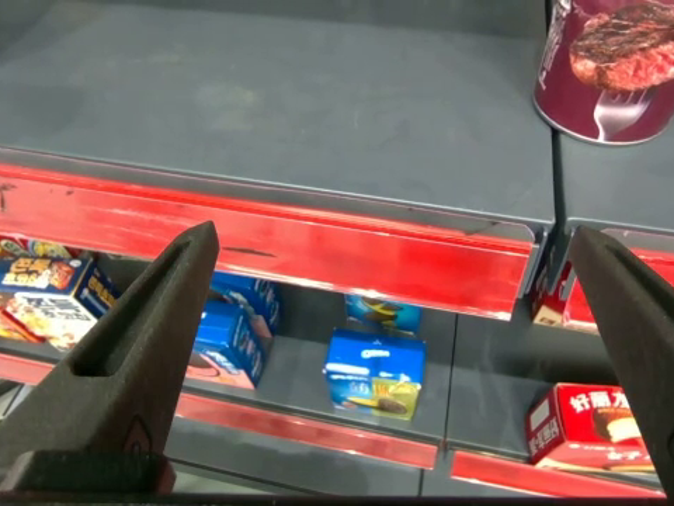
> What's the camera depth reading for the maroon chip can? Report lengths in centimetres.
About 17.9 centimeters.
